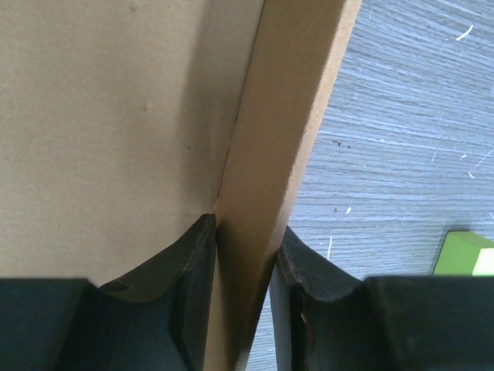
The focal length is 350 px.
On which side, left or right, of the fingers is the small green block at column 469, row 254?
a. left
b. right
b
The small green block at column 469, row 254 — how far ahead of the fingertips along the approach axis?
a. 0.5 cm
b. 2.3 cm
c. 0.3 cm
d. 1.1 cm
b
